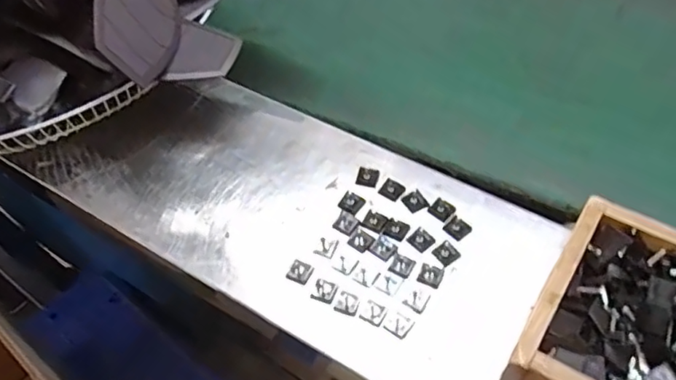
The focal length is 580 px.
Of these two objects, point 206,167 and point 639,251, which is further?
point 206,167

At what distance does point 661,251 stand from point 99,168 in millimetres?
501

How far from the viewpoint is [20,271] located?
1433mm

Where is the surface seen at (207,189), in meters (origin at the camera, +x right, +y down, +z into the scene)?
(-0.120, 0.000, 0.534)

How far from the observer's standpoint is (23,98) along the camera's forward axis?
20.22 inches

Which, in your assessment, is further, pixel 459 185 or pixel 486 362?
pixel 459 185

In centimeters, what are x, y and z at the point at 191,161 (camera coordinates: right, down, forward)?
(-14.0, -2.7, 55.4)

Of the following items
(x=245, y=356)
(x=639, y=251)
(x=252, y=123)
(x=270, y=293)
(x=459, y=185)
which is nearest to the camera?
(x=639, y=251)

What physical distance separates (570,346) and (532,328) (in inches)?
1.29

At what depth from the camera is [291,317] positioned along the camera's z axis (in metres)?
0.451

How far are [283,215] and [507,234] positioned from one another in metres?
0.193

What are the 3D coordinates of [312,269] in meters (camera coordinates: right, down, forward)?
(-0.021, 0.065, 0.472)

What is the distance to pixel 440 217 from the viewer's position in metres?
0.498

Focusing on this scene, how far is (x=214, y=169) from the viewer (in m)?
0.547

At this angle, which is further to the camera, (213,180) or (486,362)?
(213,180)

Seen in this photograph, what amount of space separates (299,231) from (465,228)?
14.1cm

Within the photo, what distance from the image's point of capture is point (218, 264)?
486 mm

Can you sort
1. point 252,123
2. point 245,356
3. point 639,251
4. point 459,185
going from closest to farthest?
point 639,251, point 459,185, point 252,123, point 245,356

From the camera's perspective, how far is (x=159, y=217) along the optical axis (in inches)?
20.52

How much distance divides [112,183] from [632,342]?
464 millimetres

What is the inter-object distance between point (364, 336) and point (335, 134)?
20.5 centimetres

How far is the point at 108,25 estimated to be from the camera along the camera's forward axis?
1.537 ft

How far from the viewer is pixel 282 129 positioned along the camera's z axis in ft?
1.879
